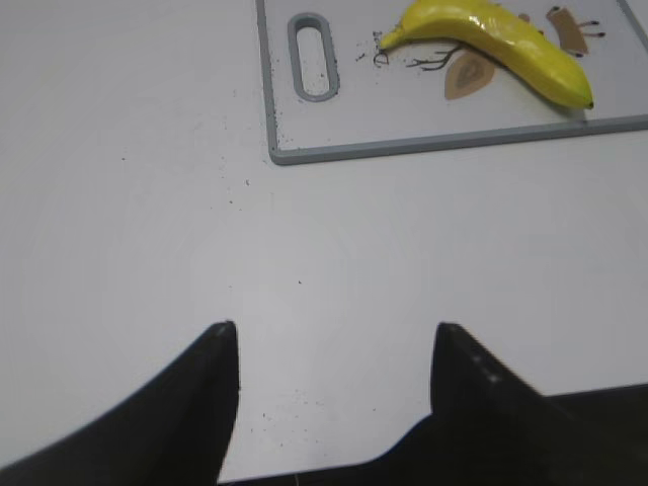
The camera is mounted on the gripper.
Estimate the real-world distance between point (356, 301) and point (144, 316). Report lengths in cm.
Roughly 15.1 centimetres in a straight line.
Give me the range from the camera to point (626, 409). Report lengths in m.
It's about 0.315 metres away.
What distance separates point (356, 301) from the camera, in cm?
35.4 centimetres, roughly.
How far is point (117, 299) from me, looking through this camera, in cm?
That's 36.1 centimetres.
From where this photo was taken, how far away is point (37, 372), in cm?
Approximately 33.8 centimetres.
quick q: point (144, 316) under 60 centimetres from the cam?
Yes
